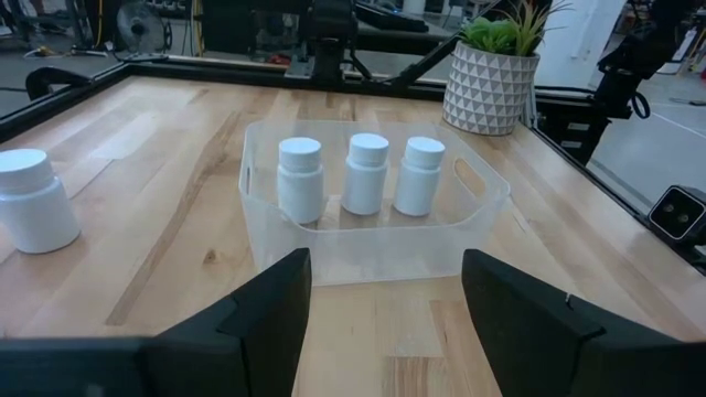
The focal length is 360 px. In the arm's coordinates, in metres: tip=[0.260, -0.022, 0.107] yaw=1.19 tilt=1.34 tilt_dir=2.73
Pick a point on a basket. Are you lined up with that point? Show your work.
Basket: at (375, 254)
Spot straight below the gripper: below the picture
Gap right in the picture ≈ 0.015 m
Gap up in the picture ≈ 0.111 m
Picture right, in the arm's axes = (cos(yaw), sin(yaw)) = (cos(1.19), sin(1.19)) = (0.372, 0.928)
Picture up, in the arm's axes = (-sin(yaw), cos(yaw)) = (-0.928, 0.372)
Move = gap right · picture right + gap up · picture up = 0.015 · (0.372, 0.928) + 0.111 · (-0.928, 0.372) = (-0.097, 0.055) m
Goal = tip + move = (0.260, -0.022) + (-0.097, 0.055) = (0.163, 0.033) m
Distance to move = √((-0.097)² + 0.055²) = 0.112 m
Lined up (within 0.02 m)? 0.112 ≥ 0.02, so no
